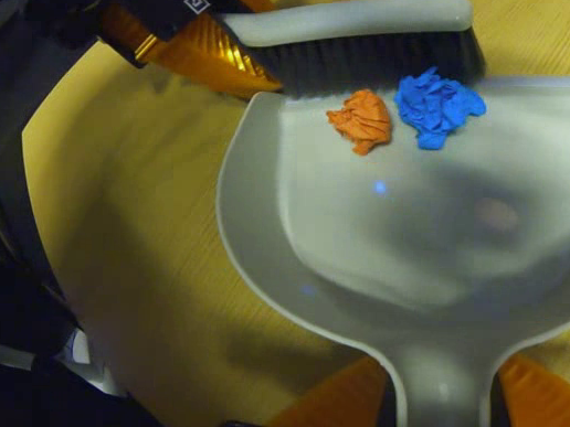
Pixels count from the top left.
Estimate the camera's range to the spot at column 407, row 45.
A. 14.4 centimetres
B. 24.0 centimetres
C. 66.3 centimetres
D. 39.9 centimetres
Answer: A
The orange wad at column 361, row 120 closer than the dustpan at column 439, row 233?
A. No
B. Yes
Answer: A
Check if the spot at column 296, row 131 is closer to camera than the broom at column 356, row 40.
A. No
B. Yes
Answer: A
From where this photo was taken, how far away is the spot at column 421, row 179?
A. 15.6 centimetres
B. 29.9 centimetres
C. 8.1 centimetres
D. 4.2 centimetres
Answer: A
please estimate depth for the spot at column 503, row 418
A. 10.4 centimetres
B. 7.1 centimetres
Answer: B
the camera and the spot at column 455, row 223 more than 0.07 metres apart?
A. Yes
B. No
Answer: A
